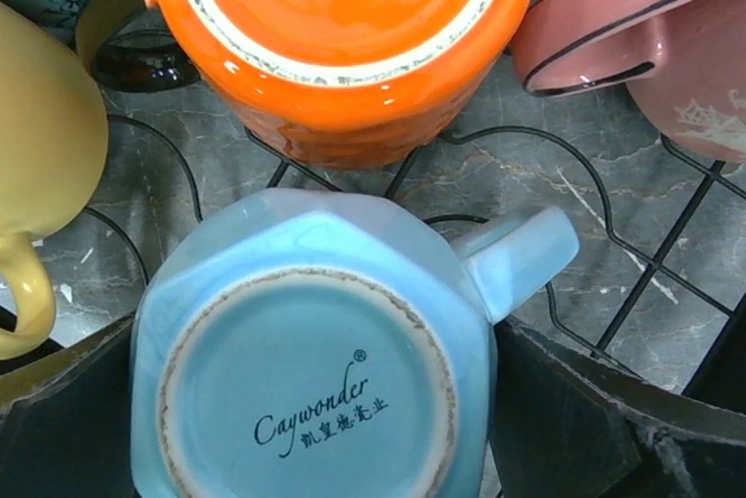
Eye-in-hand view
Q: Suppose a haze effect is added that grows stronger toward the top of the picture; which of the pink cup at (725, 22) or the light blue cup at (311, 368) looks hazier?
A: the pink cup
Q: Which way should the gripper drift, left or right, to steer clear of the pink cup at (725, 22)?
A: left
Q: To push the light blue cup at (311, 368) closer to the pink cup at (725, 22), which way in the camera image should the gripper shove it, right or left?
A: right
